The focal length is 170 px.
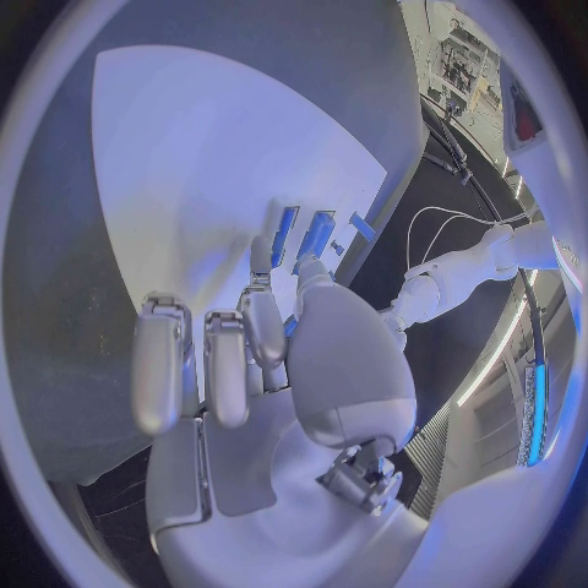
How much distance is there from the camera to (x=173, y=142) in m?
0.05

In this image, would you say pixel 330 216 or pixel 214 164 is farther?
pixel 330 216

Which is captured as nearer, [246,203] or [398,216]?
[246,203]

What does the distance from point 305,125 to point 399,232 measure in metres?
0.70

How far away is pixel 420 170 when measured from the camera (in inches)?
18.58

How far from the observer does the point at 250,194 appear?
0.10m

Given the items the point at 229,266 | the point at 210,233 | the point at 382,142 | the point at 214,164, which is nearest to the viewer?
the point at 214,164

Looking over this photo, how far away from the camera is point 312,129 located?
102 mm

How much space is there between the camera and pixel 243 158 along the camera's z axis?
0.275ft

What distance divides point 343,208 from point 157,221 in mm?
218

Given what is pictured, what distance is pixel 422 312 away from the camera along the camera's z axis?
0.30 m

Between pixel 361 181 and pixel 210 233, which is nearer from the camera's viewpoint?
pixel 210 233

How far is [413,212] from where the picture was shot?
539 millimetres

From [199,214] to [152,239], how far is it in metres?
0.03

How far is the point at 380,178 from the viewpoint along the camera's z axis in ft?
0.83

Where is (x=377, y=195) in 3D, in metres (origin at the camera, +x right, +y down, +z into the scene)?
(0.193, -0.169, 0.303)

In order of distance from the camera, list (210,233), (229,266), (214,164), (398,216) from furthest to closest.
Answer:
(398,216)
(229,266)
(210,233)
(214,164)

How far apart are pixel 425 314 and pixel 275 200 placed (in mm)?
380

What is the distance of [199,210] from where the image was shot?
8.4cm

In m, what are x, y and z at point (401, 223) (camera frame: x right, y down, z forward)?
(0.479, -0.236, 0.583)

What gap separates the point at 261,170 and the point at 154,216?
0.227ft

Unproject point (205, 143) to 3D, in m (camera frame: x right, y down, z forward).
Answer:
(-0.042, -0.060, 0.064)

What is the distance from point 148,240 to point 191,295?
0.05 meters
